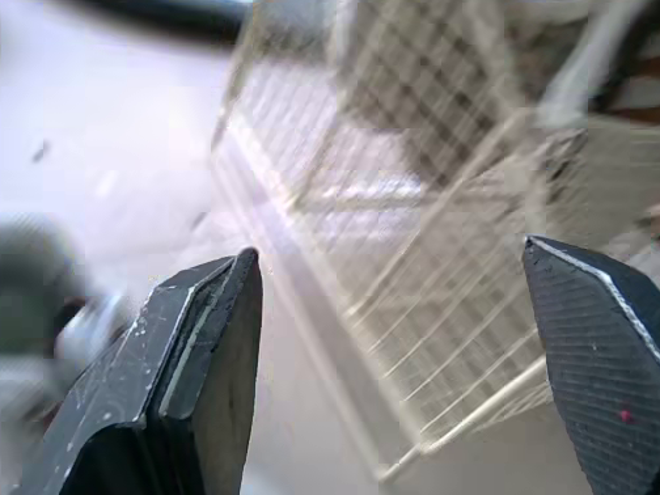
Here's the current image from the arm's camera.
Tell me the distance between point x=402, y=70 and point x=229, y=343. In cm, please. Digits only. 20.9
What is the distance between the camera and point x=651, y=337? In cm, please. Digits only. 6.4
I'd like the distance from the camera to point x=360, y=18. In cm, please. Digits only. 24.4
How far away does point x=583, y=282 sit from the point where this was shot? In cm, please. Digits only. 8.0
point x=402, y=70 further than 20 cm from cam yes
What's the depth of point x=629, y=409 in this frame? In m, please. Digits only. 0.067
